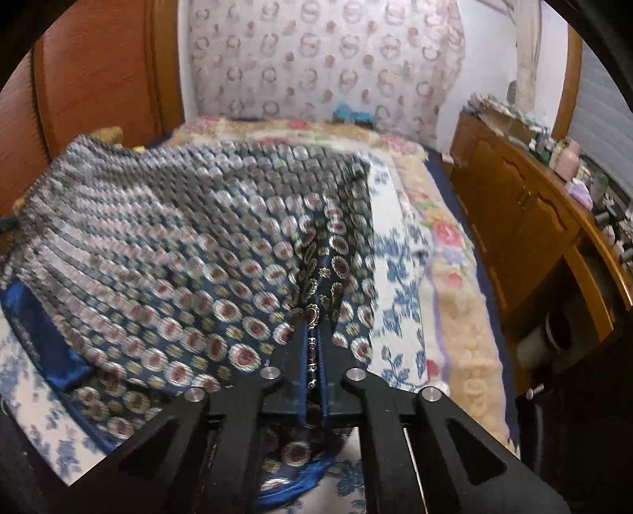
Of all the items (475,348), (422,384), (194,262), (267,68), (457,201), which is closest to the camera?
(422,384)

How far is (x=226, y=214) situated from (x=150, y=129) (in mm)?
1357

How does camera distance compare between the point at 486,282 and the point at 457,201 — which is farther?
the point at 457,201

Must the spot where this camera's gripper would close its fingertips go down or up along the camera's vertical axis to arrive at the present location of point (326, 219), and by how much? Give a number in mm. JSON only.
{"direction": "up", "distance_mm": 69}

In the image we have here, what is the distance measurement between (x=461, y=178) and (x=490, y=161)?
0.436 m

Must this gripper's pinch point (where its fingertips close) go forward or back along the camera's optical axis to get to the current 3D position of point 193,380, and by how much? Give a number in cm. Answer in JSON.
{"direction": "back", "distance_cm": 2.0}

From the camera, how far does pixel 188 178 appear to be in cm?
23.4

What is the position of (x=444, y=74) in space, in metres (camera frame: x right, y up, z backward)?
(1.041, 1.462, -1.256)

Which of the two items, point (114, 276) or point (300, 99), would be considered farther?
point (300, 99)

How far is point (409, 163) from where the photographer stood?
1007 mm

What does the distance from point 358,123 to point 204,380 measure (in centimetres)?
187.9

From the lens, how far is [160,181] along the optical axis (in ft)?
0.754

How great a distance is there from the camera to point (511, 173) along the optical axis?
0.913 metres

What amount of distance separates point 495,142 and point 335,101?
1.263m

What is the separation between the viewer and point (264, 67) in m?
1.498

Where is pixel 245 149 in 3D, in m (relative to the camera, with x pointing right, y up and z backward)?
(-0.079, 0.138, -0.268)

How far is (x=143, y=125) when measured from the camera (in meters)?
0.939

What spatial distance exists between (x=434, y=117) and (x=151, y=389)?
2204mm

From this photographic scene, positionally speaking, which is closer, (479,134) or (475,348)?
(475,348)

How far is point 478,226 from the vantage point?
1283mm

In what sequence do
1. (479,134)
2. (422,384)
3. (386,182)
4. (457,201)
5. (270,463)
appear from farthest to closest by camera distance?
(479,134), (457,201), (386,182), (422,384), (270,463)

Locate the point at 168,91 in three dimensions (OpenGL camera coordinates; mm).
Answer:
(-1248, 1498, -1472)

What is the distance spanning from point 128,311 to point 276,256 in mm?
114

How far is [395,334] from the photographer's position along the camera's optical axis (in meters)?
0.149

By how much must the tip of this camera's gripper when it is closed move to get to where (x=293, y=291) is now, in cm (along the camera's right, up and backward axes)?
(-1.2, 1.8, -2.3)

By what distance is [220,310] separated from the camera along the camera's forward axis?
0.139 m

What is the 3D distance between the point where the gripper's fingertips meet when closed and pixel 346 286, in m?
0.036
